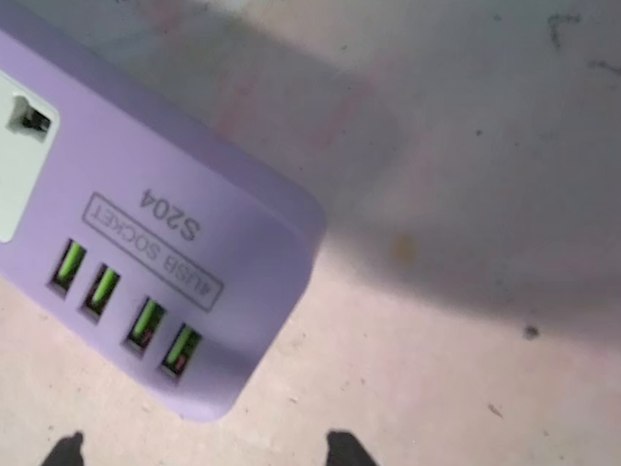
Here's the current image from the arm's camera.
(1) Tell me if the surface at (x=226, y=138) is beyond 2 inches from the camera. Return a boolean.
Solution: true
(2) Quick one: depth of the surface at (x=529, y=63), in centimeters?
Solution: roughly 11.8 centimeters
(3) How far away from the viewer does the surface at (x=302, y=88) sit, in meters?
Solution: roughly 0.122 meters
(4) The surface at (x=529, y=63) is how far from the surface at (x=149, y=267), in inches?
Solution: roughly 3.6 inches
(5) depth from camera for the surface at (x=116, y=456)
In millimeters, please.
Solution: roughly 152 millimeters
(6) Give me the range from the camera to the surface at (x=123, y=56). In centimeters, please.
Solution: roughly 12.3 centimeters
